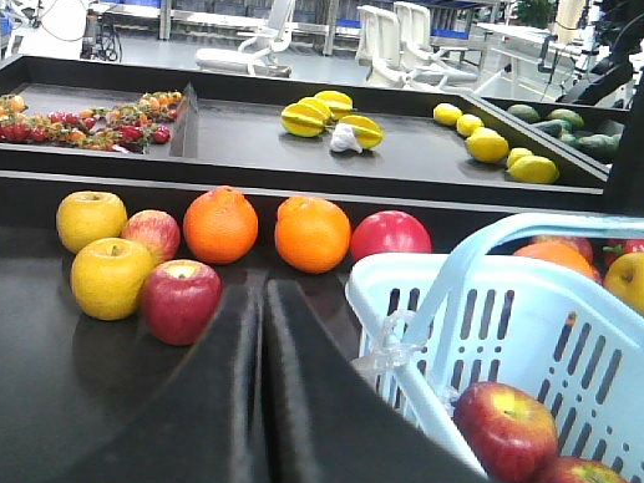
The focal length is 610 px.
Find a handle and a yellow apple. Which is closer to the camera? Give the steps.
Handle: at (522, 224), depth ≈ 31.3 cm
Yellow apple: at (91, 215), depth ≈ 70.5 cm
Comparison: 31.3 < 70.5
Closer to the camera: handle
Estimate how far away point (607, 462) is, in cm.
42.9
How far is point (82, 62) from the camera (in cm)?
151.4
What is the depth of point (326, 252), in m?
0.72
